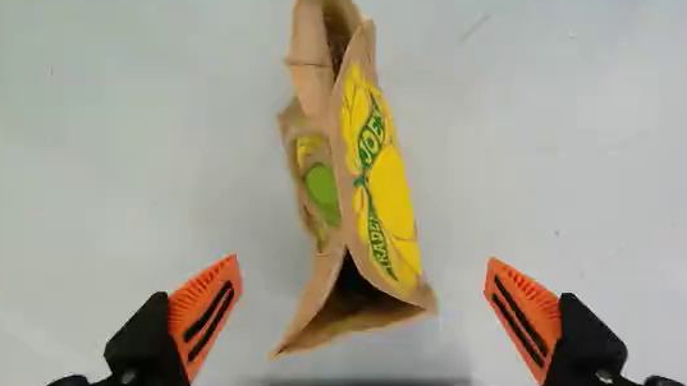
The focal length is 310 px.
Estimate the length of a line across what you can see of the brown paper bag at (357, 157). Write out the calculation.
True size ≈ 37.8 cm
Endpoints: (355, 330), (360, 16)
Size in pixels = √((360 − 355)² + (330 − 16)²) = 314 px
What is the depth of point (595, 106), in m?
0.648
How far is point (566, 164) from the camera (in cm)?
66.1
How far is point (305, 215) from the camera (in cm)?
64.1
